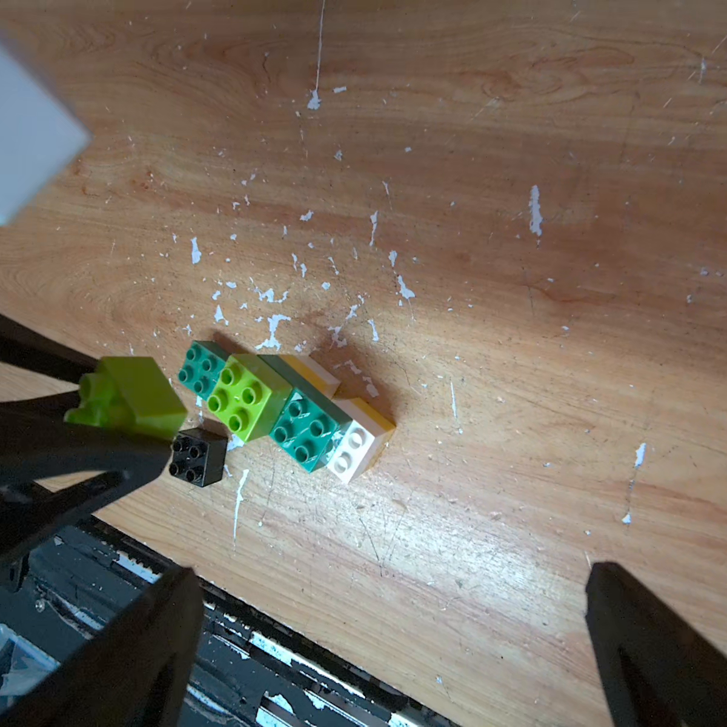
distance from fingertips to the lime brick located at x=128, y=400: 11 cm
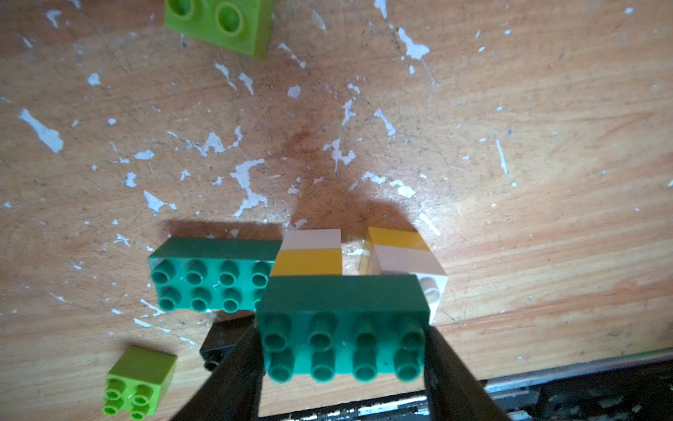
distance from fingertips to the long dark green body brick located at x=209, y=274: 8 cm
